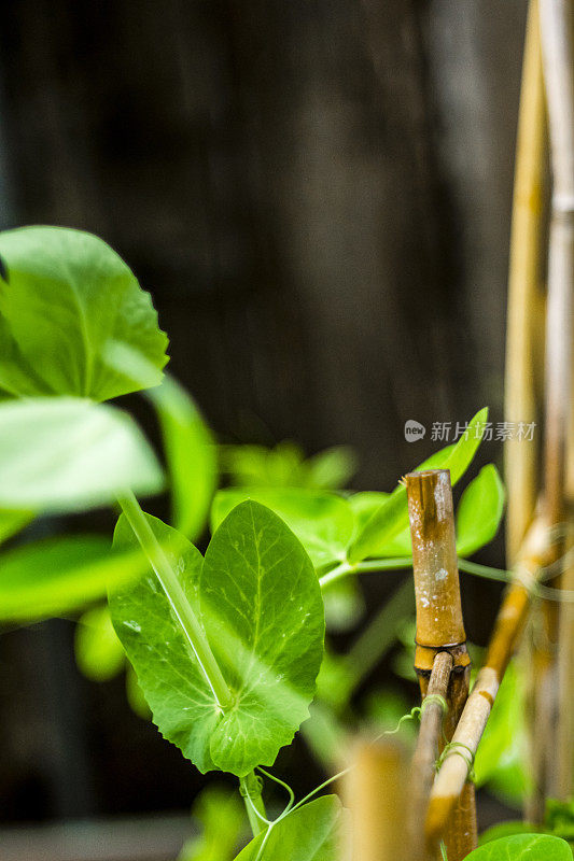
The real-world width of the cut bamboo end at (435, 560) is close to 1 cm.
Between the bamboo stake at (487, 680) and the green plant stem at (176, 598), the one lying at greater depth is the bamboo stake.
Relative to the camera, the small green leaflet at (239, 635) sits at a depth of 23 cm.
